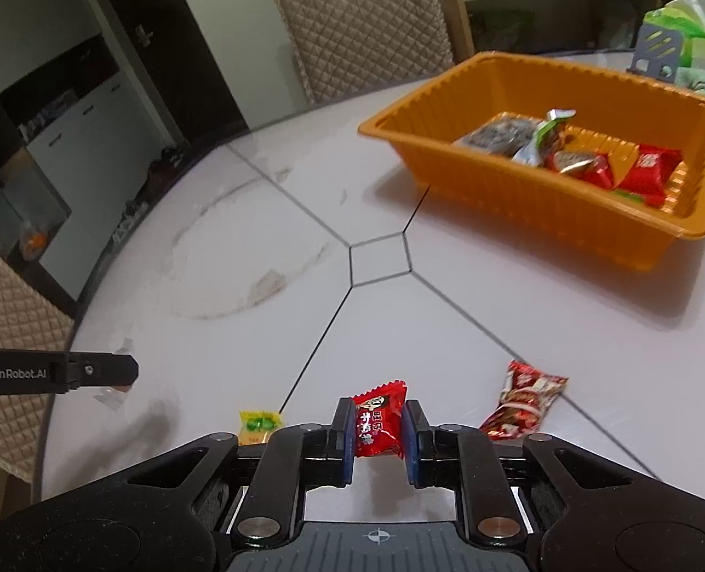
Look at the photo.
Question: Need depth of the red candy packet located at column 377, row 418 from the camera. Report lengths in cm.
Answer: The camera's distance to the red candy packet located at column 377, row 418 comes out to 13.1 centimeters.

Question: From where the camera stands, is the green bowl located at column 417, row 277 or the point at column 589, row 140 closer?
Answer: This photo doesn't show any green bowl.

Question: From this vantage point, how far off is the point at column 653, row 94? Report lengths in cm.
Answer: The image puts the point at column 653, row 94 at a depth of 27.1 centimeters.

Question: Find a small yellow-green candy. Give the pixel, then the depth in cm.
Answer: column 258, row 423, 23.7 centimeters

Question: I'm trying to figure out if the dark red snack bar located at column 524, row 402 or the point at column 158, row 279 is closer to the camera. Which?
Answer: Of the dark red snack bar located at column 524, row 402 and the point at column 158, row 279, nearest the camera position is the dark red snack bar located at column 524, row 402.

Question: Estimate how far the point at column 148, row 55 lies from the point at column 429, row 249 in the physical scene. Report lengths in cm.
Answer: Between the point at column 429, row 249 and the point at column 148, row 55, the distance is 323.8 centimeters.

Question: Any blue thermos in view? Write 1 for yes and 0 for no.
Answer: 0

